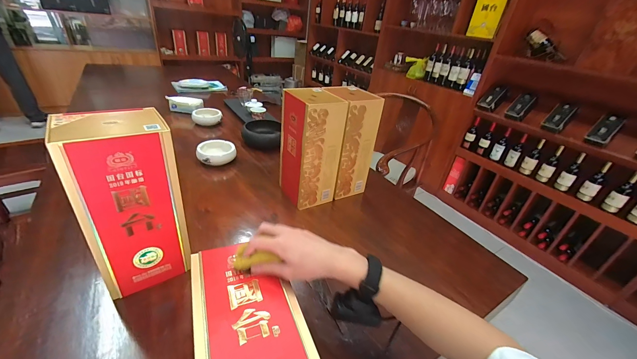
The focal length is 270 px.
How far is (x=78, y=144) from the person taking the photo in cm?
35.1

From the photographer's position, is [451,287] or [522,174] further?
[522,174]

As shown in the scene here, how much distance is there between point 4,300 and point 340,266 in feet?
1.927

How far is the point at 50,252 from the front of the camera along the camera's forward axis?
0.550 m

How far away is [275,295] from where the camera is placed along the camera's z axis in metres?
0.395

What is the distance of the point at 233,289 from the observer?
39.6cm

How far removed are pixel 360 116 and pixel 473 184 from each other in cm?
212.7

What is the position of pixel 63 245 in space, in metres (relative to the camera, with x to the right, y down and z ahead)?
(-0.533, 0.138, 0.561)

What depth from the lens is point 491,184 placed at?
2.326 m

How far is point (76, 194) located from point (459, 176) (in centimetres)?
264.4

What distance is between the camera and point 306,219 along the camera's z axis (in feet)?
2.464

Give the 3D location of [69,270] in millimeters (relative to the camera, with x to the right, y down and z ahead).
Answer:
(-483, 176, 522)

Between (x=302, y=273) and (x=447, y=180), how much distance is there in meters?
2.512

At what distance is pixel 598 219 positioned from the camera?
1980mm

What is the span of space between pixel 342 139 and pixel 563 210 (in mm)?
2346

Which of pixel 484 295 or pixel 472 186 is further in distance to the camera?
pixel 472 186

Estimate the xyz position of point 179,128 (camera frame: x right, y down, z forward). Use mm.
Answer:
(-643, -236, 1240)

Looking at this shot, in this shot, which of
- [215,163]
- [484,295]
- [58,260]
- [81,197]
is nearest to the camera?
[81,197]

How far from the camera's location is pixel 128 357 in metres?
0.419

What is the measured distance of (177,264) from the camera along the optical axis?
52.4 centimetres

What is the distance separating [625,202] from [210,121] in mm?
2857

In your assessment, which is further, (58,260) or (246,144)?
(246,144)

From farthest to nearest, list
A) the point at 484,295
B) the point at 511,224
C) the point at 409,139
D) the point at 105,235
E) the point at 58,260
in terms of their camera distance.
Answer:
1. the point at 511,224
2. the point at 409,139
3. the point at 484,295
4. the point at 58,260
5. the point at 105,235
